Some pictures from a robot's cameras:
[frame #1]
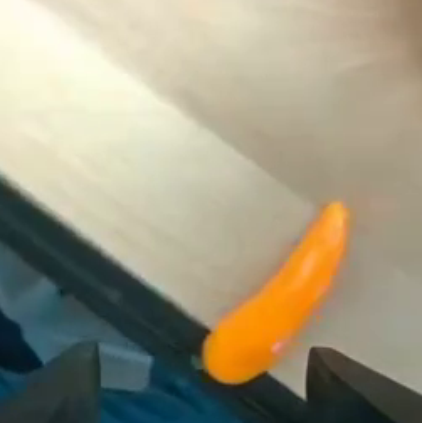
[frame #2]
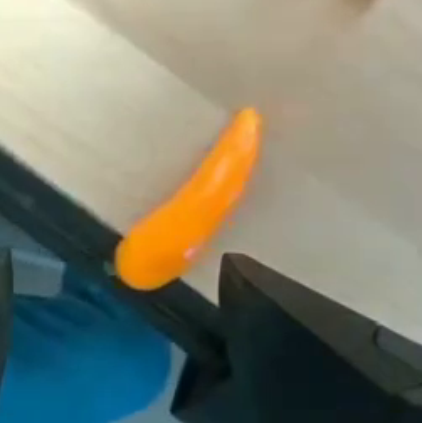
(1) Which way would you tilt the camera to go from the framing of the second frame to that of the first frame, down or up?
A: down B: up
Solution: B
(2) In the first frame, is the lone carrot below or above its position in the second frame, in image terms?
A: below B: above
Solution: A
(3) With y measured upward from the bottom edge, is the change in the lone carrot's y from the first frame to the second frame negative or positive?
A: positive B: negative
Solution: A
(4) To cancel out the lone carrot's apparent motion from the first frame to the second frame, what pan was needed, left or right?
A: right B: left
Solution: B
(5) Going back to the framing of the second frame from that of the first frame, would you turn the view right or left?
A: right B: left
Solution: A
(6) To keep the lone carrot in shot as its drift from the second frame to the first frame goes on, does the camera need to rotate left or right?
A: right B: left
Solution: A
